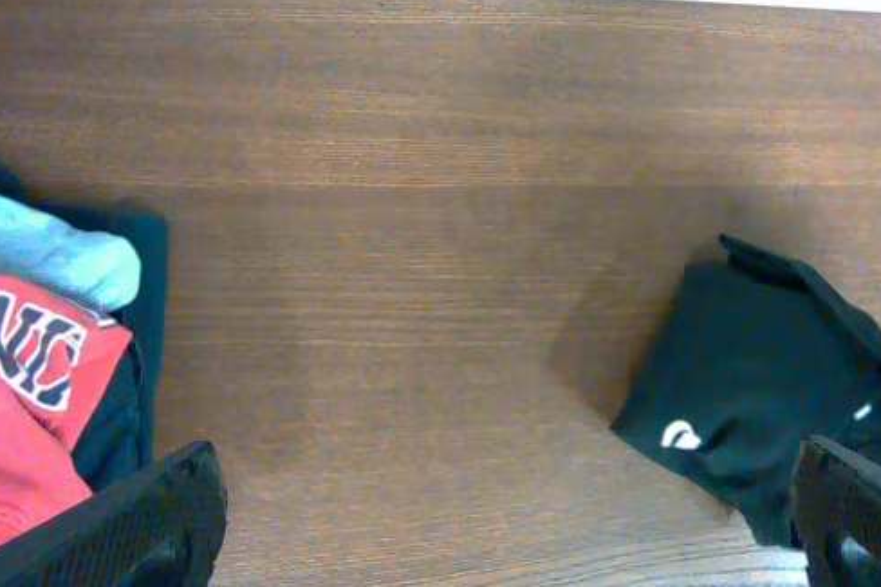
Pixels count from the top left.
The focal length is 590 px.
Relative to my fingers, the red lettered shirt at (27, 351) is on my left.
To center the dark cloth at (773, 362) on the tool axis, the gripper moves 15.5cm right and 13.3cm down.
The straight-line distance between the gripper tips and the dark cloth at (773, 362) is 29.6cm.
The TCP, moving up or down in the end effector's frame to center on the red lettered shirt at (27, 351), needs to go 6.8cm down.
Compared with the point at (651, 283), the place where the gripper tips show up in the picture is lower.
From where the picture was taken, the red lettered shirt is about 24.4cm away.
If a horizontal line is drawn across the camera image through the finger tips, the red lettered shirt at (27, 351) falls above it.
